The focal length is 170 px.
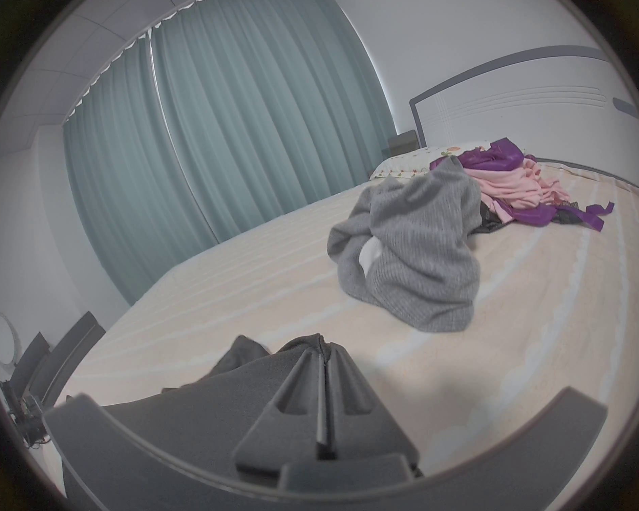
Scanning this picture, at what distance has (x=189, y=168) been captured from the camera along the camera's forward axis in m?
1.073

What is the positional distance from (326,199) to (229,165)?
0.803 metres

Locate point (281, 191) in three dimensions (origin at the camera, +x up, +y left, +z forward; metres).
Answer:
(0.482, 0.286, 1.265)

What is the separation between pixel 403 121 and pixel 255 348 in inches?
65.17

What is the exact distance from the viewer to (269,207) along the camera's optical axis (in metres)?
1.291

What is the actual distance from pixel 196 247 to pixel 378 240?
157.1 centimetres

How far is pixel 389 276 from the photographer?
133 mm

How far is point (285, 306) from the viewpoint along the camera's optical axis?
0.224m

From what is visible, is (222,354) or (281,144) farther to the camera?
(281,144)

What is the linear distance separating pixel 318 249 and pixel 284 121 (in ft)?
4.015

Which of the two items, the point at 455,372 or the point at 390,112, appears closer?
the point at 455,372

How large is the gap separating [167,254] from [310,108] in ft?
5.621

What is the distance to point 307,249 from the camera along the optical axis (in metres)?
0.382

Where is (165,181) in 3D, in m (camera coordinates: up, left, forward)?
(0.597, 1.248, 1.068)

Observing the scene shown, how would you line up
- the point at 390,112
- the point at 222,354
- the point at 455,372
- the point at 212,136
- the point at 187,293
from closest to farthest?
the point at 455,372
the point at 222,354
the point at 187,293
the point at 212,136
the point at 390,112

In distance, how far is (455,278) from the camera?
9.8cm

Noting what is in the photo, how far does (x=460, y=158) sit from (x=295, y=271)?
37.0 cm

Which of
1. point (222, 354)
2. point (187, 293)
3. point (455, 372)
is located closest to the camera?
point (455, 372)

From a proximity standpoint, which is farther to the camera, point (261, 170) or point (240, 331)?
point (261, 170)

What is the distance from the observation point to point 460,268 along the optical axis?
0.099 m

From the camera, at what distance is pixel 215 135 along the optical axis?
1025 mm

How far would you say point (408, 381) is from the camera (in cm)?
9.6

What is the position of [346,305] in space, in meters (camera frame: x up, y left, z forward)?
(-0.055, -0.030, 0.186)
